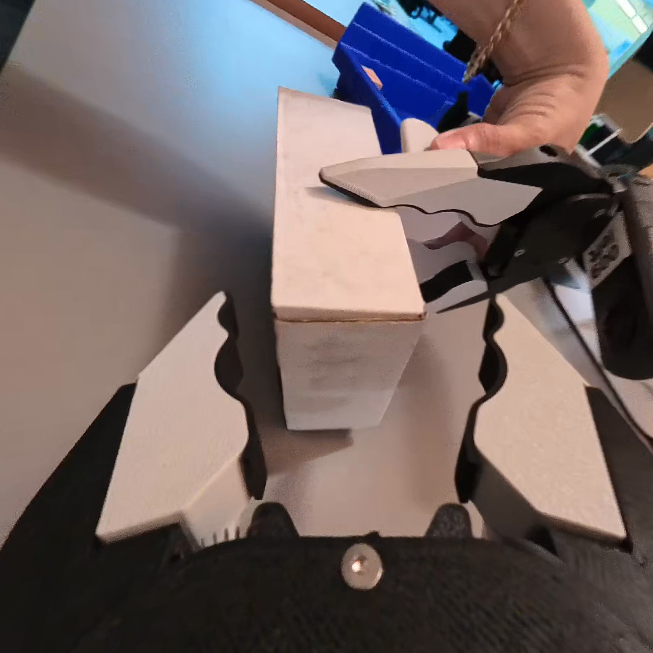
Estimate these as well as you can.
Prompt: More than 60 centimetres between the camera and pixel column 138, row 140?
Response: Nope

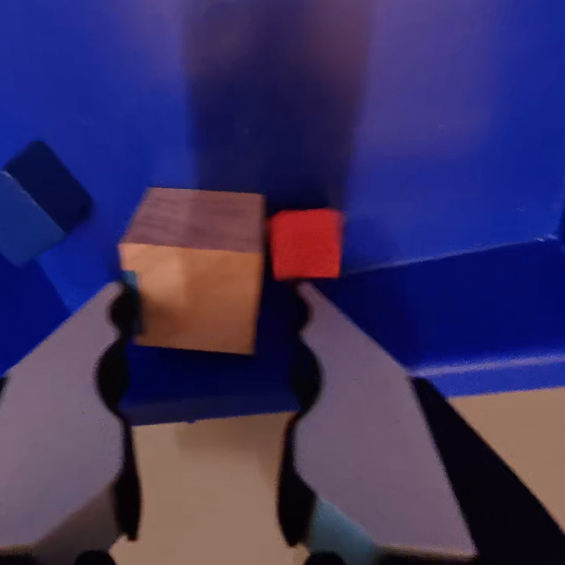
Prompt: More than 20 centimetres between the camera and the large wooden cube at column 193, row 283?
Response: Nope

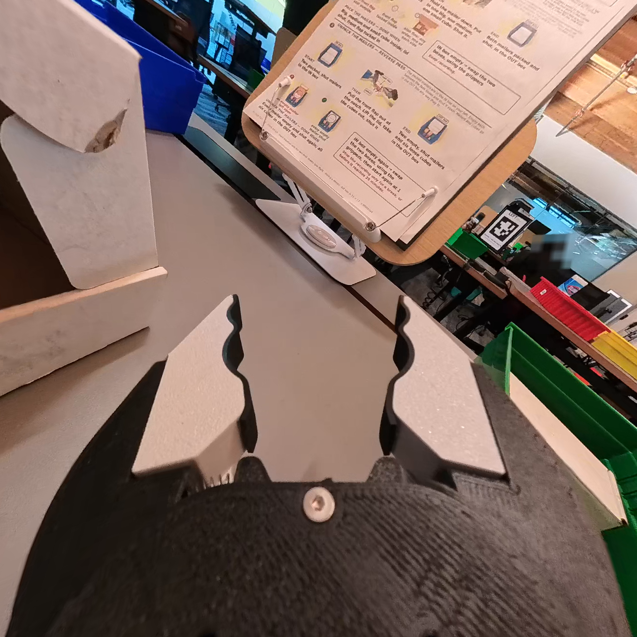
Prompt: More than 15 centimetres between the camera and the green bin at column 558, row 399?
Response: Yep

